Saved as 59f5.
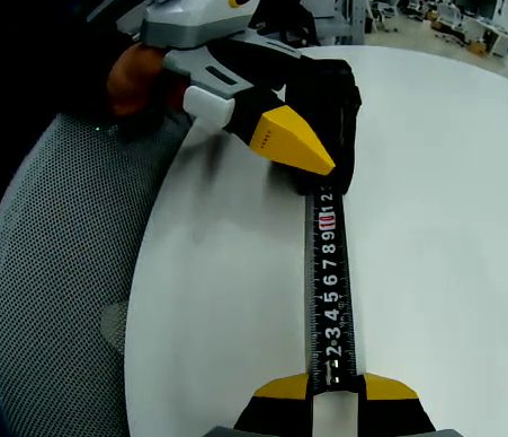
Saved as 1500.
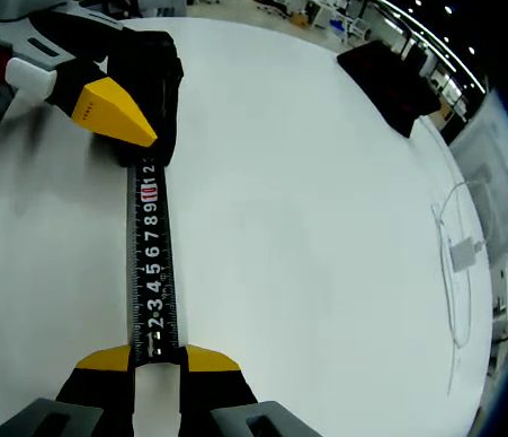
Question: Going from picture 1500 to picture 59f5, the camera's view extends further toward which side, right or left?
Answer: Left.

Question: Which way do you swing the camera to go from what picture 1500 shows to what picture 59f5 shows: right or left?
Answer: Left.

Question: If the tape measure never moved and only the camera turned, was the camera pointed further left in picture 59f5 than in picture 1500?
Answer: Yes.

